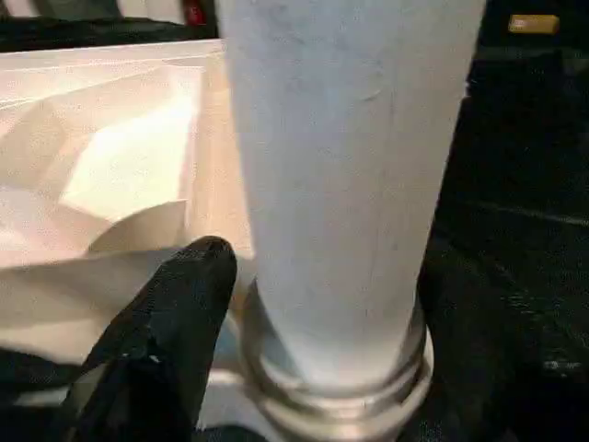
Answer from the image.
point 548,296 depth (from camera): 20.7 cm
